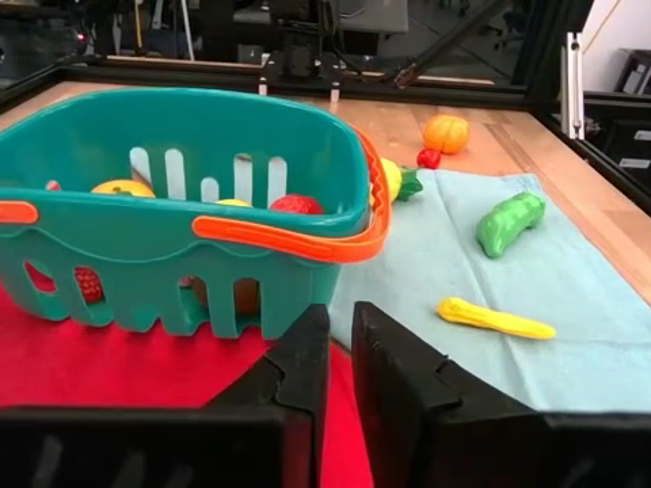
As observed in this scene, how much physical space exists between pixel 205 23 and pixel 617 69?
3.638 m

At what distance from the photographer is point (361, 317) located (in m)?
0.096

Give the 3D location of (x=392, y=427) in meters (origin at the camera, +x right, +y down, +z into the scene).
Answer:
(0.011, 0.030, 0.072)

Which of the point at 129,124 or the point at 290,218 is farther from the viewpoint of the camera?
the point at 129,124

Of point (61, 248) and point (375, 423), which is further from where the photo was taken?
point (61, 248)

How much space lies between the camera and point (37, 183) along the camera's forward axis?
0.276m

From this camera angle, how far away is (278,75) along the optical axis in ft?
2.197

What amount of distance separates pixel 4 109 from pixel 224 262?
20.28 inches

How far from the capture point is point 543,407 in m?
0.233

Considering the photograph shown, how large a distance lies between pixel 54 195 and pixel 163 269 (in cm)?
5.5

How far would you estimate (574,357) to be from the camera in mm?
266

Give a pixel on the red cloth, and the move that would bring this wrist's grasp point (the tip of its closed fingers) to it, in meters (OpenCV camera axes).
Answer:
[26, 366], offset (-0.164, 0.046, 0.114)

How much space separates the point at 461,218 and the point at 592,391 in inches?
7.29

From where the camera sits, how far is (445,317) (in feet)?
0.927

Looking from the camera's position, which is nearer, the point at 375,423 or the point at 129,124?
the point at 375,423

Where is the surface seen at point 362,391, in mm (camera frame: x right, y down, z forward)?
(7, 30, 89)

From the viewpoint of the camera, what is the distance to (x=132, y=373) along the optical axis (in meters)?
0.228

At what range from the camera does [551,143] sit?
0.592m
